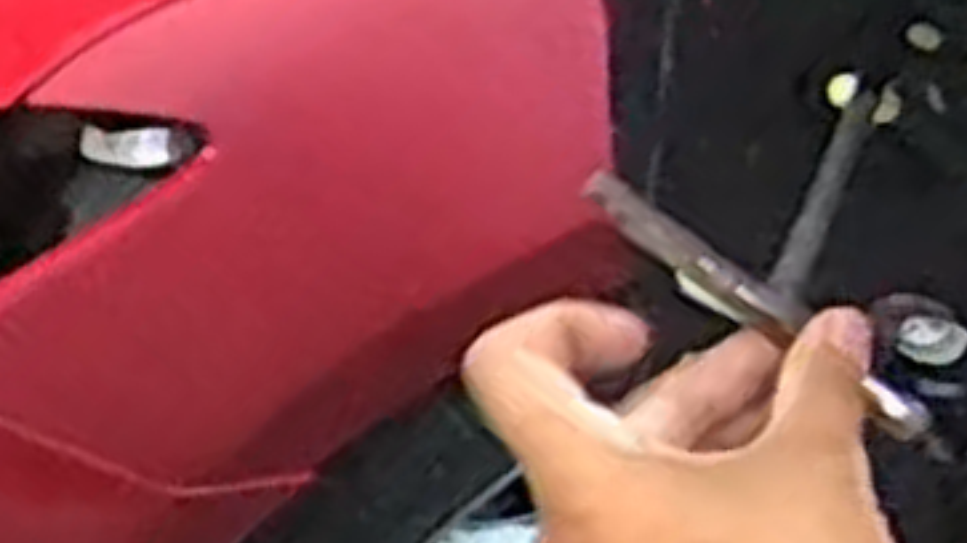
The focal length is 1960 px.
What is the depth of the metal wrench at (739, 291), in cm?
52.2
